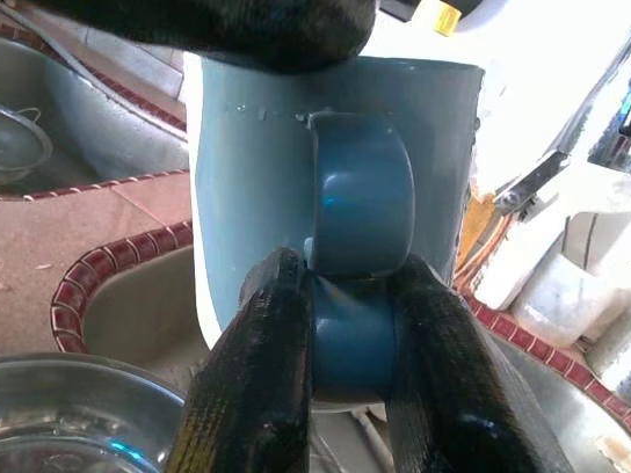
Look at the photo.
Check which of the spot at (x=230, y=128) and the spot at (x=429, y=349) is farther from the camera.
[A] the spot at (x=429, y=349) [B] the spot at (x=230, y=128)
-> [B]
Depth-wise, the spot at (x=42, y=419) or the spot at (x=490, y=250): which comes first?
[A] the spot at (x=42, y=419) [B] the spot at (x=490, y=250)
-> [A]
Work out how far the spot at (x=249, y=17) is from the camera's viewpoint.
[A] 2.3 inches [B] 1.3 inches
-> [A]
Measured from the camera, is the spot at (x=509, y=118) farther than the spot at (x=41, y=260)?
[A] Yes [B] No
-> [A]
If you measured straight from the spot at (x=509, y=118) to the spot at (x=249, y=17) with a ruler, what would you get?
[A] 109.4 inches [B] 58.0 inches [C] 16.3 inches [D] 30.7 inches
-> [C]
Please determine how far apart the spot at (x=230, y=128) and the spot at (x=429, y=349) are.
[A] 2.5 inches [B] 1.3 inches
-> [A]
